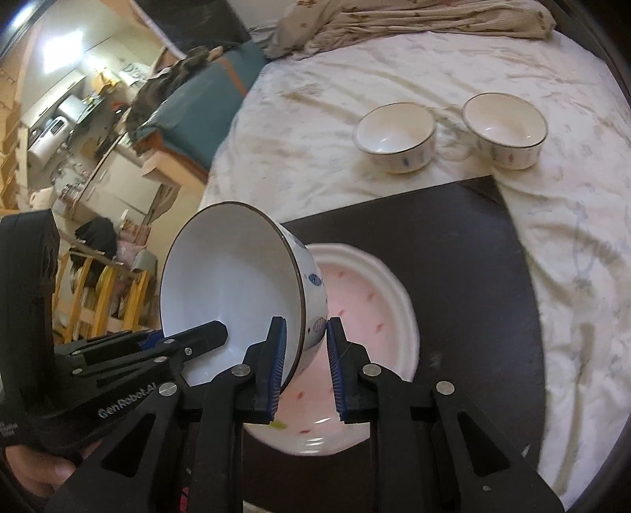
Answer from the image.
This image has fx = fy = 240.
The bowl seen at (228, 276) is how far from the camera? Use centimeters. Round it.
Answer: Roughly 16 cm.
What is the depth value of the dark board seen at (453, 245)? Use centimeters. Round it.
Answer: Around 22 cm.
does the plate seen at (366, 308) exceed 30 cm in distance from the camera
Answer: no
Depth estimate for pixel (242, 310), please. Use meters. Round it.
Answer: Maybe 0.16 m.
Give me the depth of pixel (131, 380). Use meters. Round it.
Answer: I'd say 0.09 m.
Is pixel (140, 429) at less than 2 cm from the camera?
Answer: no
